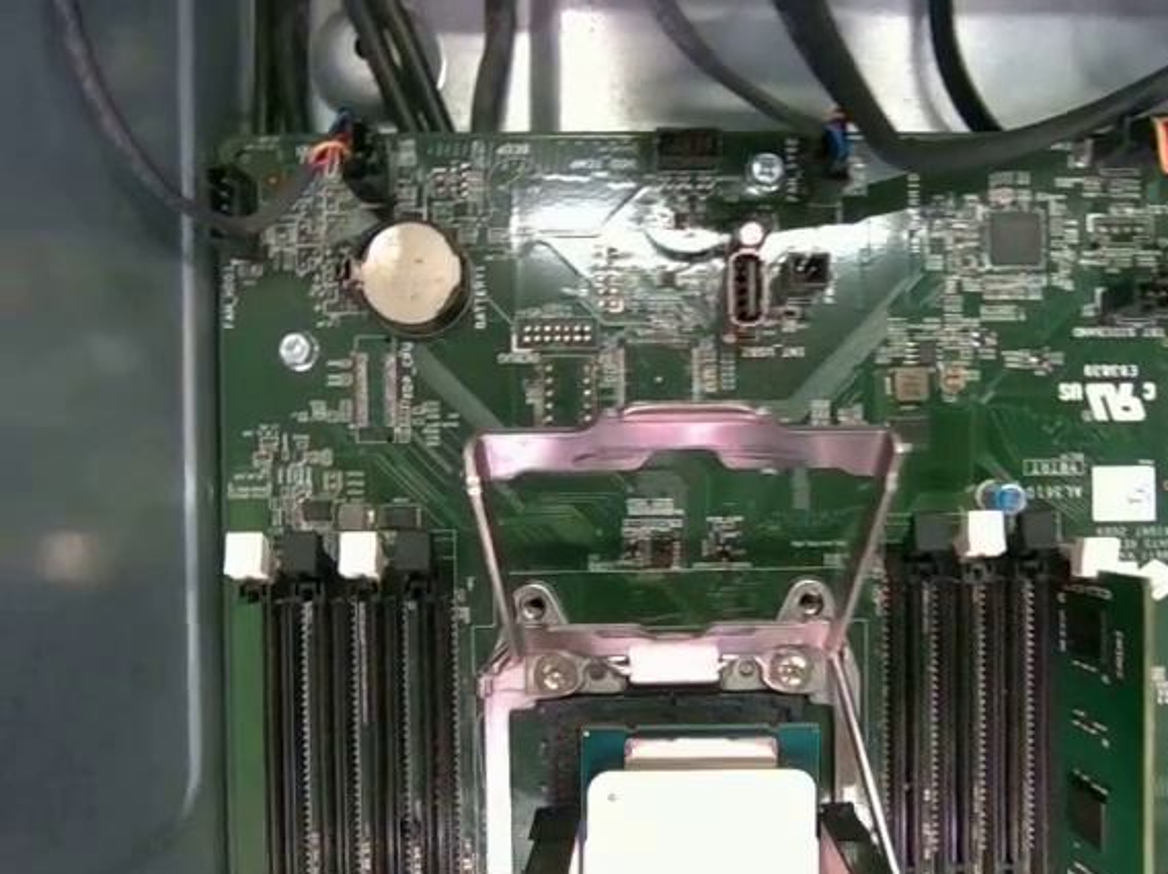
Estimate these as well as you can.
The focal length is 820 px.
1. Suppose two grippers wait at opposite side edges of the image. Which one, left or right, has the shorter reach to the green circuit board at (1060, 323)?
Right.
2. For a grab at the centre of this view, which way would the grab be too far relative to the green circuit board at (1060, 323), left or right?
Left.
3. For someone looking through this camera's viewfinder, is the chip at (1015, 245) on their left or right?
Right.
